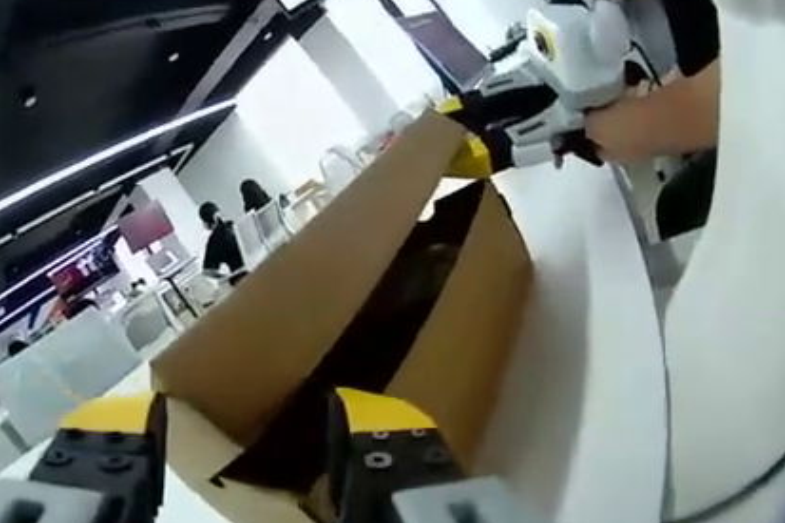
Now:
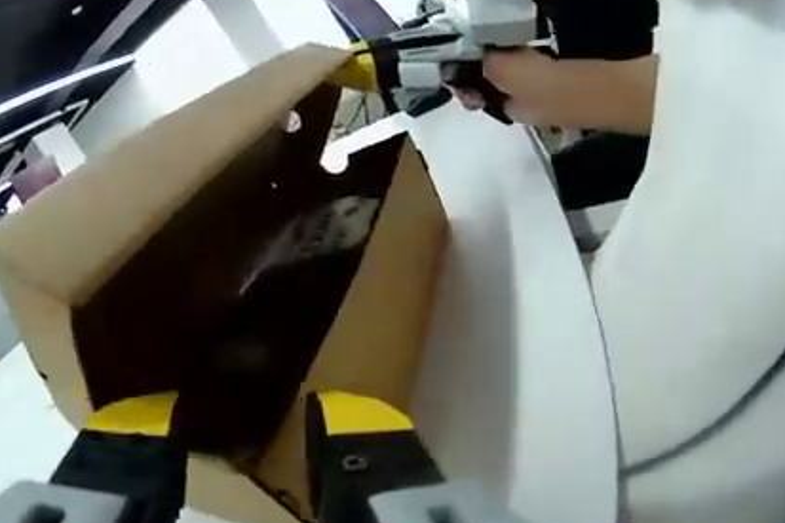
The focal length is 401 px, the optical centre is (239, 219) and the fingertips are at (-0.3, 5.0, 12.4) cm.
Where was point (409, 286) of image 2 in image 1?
[483, 330]
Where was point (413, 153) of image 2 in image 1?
[494, 197]
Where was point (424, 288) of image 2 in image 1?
[501, 330]
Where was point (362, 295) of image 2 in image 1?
[435, 333]
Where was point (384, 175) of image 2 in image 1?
[466, 219]
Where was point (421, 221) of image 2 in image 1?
[499, 260]
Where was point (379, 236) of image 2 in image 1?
[456, 276]
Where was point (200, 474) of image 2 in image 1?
[254, 501]
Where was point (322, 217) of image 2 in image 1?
[408, 264]
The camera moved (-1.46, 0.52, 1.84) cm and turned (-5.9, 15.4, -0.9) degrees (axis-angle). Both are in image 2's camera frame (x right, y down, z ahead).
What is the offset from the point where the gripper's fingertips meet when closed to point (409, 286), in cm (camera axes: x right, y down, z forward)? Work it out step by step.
Same point in image 1: (483, 330)
Lens distortion: too large to triangulate
Depth ≈ 22.3 cm
Right of the camera ≈ 10.2 cm
Down from the camera ≈ 4.0 cm
Offset = (right, down, depth) − fingertips = (10.2, 4.0, 22.3) − (-0.3, 5.0, 12.4) = (10.5, -1.0, 9.9) cm
Is that point where the fingertips would close? no
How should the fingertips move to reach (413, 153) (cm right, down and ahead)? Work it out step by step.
Same point in image 1: (494, 197)
Lens distortion: too large to triangulate
Depth ≈ 29.7 cm
Right of the camera ≈ 14.0 cm
Down from the camera ≈ -5.3 cm
Offset = (right, down, depth) − fingertips = (14.0, -5.3, 29.7) − (-0.3, 5.0, 12.4) = (14.3, -10.3, 17.3) cm
Is that point where the fingertips would close? no
